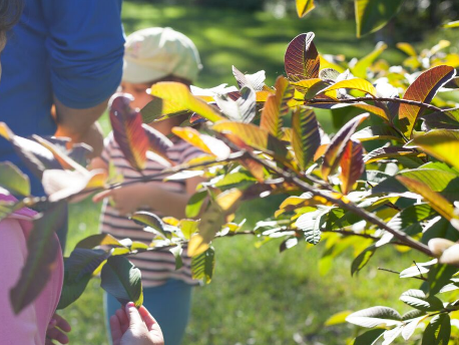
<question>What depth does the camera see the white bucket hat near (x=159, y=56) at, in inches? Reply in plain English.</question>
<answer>The white bucket hat near (x=159, y=56) appears at a camera distance of 106.8 inches.</answer>
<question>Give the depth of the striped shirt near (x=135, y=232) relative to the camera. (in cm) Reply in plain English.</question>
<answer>The striped shirt near (x=135, y=232) appears at a camera distance of 265.5 centimetres.</answer>
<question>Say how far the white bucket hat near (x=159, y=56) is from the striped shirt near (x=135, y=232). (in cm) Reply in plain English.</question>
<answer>The 3D distance between the white bucket hat near (x=159, y=56) and the striped shirt near (x=135, y=232) comes to 43.0 centimetres.</answer>
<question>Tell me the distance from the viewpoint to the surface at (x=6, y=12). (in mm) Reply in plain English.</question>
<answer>The distance between the lens and the surface at (x=6, y=12) is 1748 millimetres.</answer>
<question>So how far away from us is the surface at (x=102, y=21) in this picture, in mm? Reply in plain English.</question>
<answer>From the lens, the surface at (x=102, y=21) is about 2292 millimetres away.</answer>
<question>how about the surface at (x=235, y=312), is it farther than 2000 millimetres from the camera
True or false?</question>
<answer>True.</answer>
